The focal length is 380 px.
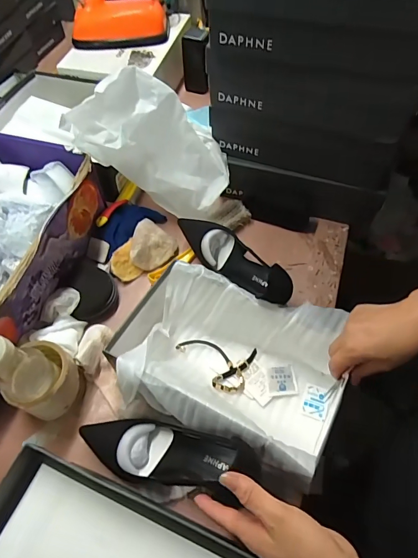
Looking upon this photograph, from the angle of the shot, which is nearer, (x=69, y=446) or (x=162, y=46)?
(x=69, y=446)

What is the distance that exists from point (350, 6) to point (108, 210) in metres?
0.47

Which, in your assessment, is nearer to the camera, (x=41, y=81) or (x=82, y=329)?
(x=82, y=329)

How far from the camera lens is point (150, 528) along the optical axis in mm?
389

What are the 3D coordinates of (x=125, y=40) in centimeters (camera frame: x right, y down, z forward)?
(-18.3, -52.4, 83.0)

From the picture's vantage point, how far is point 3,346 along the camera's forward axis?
1.310ft

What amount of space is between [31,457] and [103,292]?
0.872 ft

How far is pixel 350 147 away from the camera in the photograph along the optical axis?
574 mm

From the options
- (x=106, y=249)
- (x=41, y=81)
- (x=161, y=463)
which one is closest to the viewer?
(x=161, y=463)

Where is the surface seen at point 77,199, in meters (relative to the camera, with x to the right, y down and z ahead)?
(-0.212, -0.129, 0.612)

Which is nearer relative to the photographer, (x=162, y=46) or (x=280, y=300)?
(x=280, y=300)

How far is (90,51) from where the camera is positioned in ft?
2.78

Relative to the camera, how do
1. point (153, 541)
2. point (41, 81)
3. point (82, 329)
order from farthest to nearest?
point (41, 81) > point (82, 329) > point (153, 541)

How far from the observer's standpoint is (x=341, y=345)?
1.438ft

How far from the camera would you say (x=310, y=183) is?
2.152ft

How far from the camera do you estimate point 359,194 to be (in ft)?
2.12

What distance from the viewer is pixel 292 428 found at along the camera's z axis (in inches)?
20.28

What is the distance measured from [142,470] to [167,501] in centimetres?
4.9

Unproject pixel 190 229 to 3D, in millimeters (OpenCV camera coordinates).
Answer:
(-32, -86, 660)

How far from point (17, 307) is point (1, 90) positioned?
0.65m

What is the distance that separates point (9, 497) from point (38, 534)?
5.1 cm

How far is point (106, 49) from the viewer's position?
84.7 centimetres

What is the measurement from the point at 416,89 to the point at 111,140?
0.42 metres
